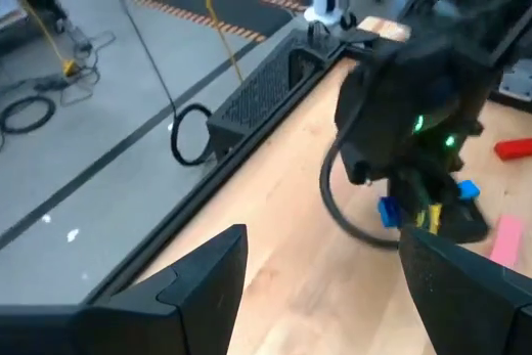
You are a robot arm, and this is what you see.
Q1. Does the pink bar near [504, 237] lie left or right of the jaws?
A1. right

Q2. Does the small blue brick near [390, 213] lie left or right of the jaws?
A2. right

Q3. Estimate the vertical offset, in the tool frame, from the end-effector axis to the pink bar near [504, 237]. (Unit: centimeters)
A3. down by 13.2 centimetres

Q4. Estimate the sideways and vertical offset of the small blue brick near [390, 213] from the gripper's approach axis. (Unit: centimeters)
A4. right by 8.8 centimetres, then down by 8.5 centimetres

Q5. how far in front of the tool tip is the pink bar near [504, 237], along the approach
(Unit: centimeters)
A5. roughly 24.7 centimetres

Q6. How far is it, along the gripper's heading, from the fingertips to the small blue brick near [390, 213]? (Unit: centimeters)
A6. roughly 21.3 centimetres

